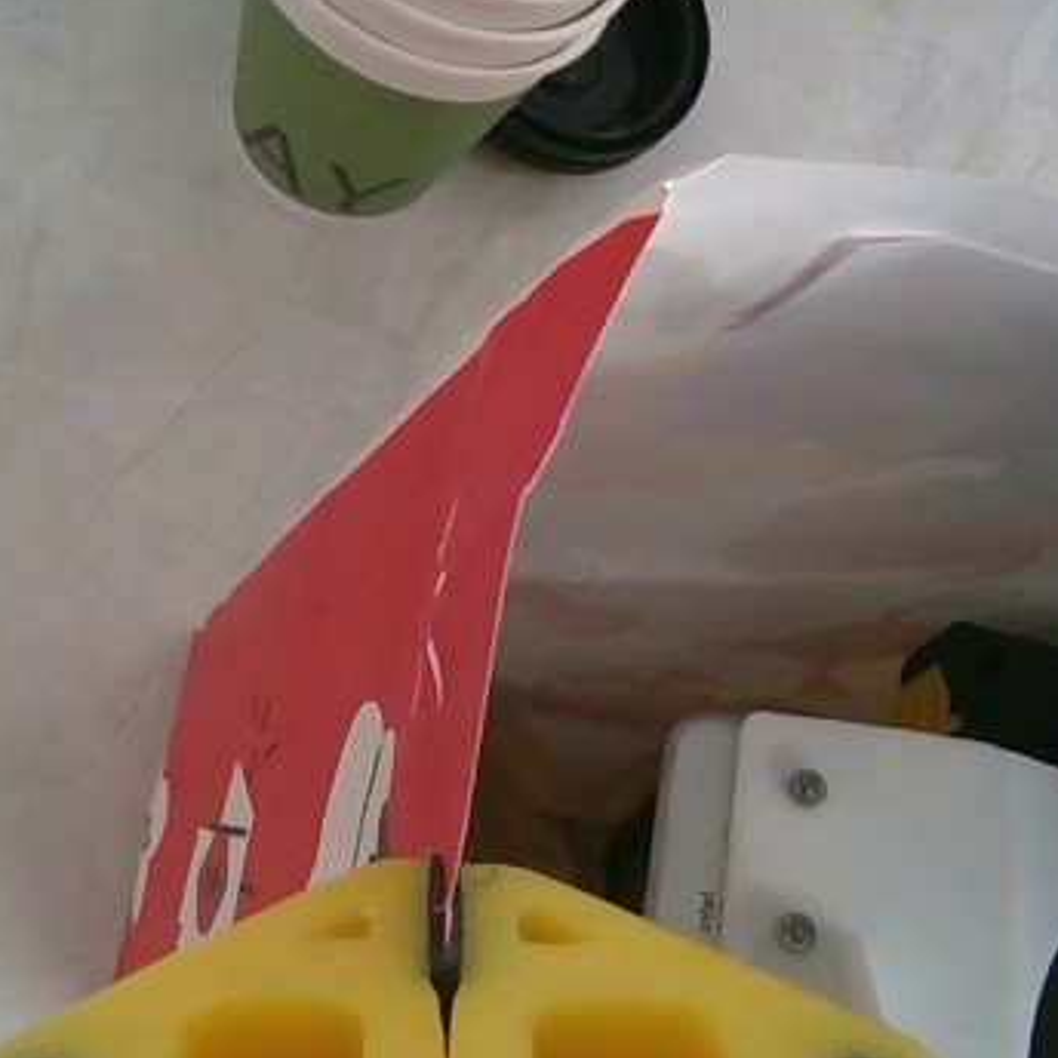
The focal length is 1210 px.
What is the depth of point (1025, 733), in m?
0.214
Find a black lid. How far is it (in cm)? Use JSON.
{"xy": [598, 112], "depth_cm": 38.8}
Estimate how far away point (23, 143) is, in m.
0.345
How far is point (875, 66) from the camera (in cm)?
45.8
